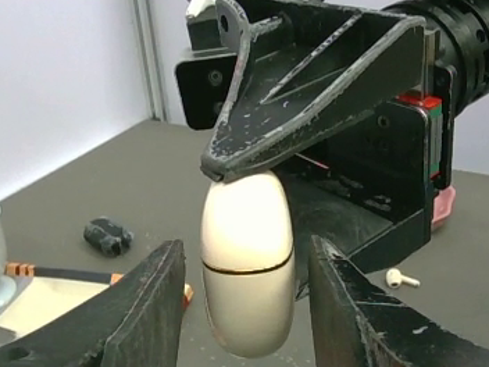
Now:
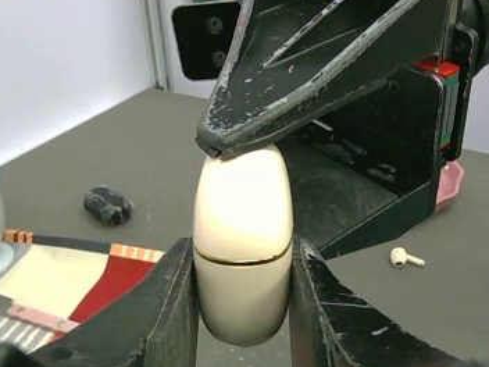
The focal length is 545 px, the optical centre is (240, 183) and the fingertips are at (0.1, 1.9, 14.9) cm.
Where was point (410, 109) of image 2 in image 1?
[399, 141]
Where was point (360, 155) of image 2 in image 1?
[356, 188]
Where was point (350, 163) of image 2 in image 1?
[347, 196]
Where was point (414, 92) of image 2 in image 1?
[402, 126]
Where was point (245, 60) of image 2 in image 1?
[243, 99]
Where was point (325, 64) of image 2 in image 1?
[316, 97]
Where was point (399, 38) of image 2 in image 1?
[382, 72]
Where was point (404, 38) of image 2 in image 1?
[387, 72]
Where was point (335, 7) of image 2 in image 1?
[323, 49]
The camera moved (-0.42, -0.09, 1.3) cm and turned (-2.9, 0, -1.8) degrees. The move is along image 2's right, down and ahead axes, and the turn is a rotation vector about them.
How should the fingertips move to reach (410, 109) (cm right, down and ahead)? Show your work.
Match in image 1: (399, 141)
Lens distortion: small
Corrected for the turn = (399, 141) rotated by (2.9, 0, 1.8) degrees = (401, 118)
Parallax in x = 401 − 410 = -9 px, too small to triangulate
Depth ≈ 18.1 cm
Right of the camera = (x − centre x) × depth / focal length = (410 − 240) × 18.1 / 545 = 5.6 cm
Down from the camera = (y − centre y) × depth / focal length = (109 − 183) × 18.1 / 545 = -2.5 cm
From the fingertips = (right, down, depth) − fingertips = (5.6, -2.5, 18.1) − (0.1, 1.9, 14.9) = (5.5, -4.4, 3.2) cm
Between the fingers? no
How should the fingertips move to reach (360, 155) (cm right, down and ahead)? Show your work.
Match in image 1: (356, 188)
Lens distortion: small
Corrected for the turn = (356, 188) rotated by (2.9, 0, 1.8) degrees = (356, 164)
Parallax in y = 164 − 155 = 9 px, too small to triangulate
Depth ≈ 20.2 cm
Right of the camera = (x − centre x) × depth / focal length = (360 − 240) × 20.2 / 545 = 4.4 cm
Down from the camera = (y − centre y) × depth / focal length = (155 − 183) × 20.2 / 545 = -1.0 cm
From the fingertips = (right, down, depth) − fingertips = (4.4, -1.0, 20.2) − (0.1, 1.9, 14.9) = (4.3, -2.9, 5.3) cm
Between the fingers? no
